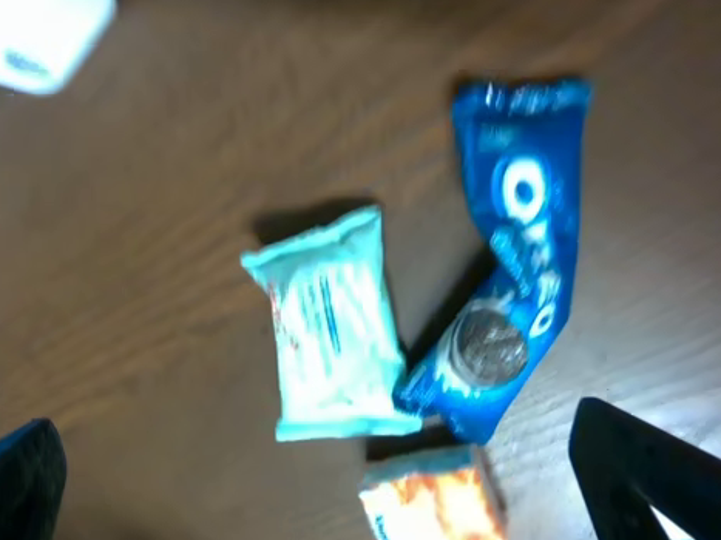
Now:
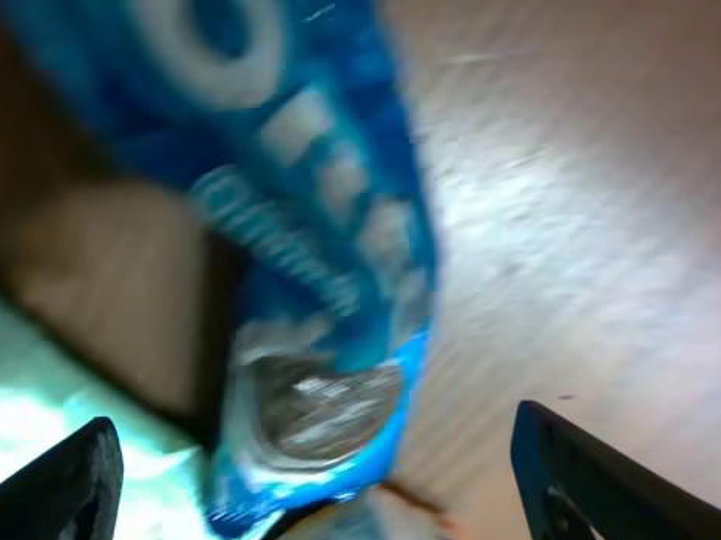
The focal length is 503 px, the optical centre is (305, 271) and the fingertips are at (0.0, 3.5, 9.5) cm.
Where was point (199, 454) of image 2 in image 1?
[404, 365]
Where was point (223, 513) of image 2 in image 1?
[408, 390]
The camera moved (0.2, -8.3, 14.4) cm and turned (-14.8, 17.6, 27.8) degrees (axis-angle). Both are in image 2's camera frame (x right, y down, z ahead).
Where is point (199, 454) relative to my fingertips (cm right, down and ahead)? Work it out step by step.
Same point in image 1: (404, 365)
Lens distortion: small
Corrected for the turn = (404, 365) rotated by (14.8, -17.6, -27.8) degrees = (254, 219)
Parallax in y = 219 - 454 = -235 px
Pixels from centre = 219 - 271 = -52 px
Depth = (focal length × move down - pixels from centre × move ahead) / parallax = (503 × (-8.3) - (-52) × 14.4) / (-235) = (-4174.9 - (-748.8)) / (-235) = -3426.1 / (-235) = 14.6 cm
Right of the camera = (x - centre x) × depth / focal length = (199 - 305) × 14.6 / 503 = -3.1 cm
Down from the camera = (y - centre y) × depth / focal length = (454 - 271) × 14.6 / 503 = 5.3 cm
From the fingertips = (right, down, depth) - fingertips = (-3.1, 5.3, 14.6) - (0.0, 3.5, 9.5) = (-3.1, 1.8, 5.1) cm
Is that point where the fingertips would close? no
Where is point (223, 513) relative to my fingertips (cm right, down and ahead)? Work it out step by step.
Same point in image 1: (408, 390)
Lens distortion: small
Corrected for the turn = (408, 390) rotated by (14.8, -17.6, -27.8) degrees = (268, 238)
Parallax in y = 238 - 513 = -275 px
Pixels from centre = 238 - 271 = -33 px
Depth = (focal length × move down - pixels from centre × move ahead) / parallax = (503 × (-8.3) - (-33) × 14.4) / (-275) = (-4174.9 - (-475.2)) / (-275) = -3699.7 / (-275) = 13.5 cm
Right of the camera = (x - centre x) × depth / focal length = (223 - 305) × 13.5 / 503 = -2.2 cm
Down from the camera = (y - centre y) × depth / focal length = (513 - 271) × 13.5 / 503 = 6.5 cm
From the fingertips = (right, down, depth) - fingertips = (-2.2, 6.5, 13.5) - (0.0, 3.5, 9.5) = (-2.2, 3.0, 4.0) cm
Is that point where the fingertips would close? no
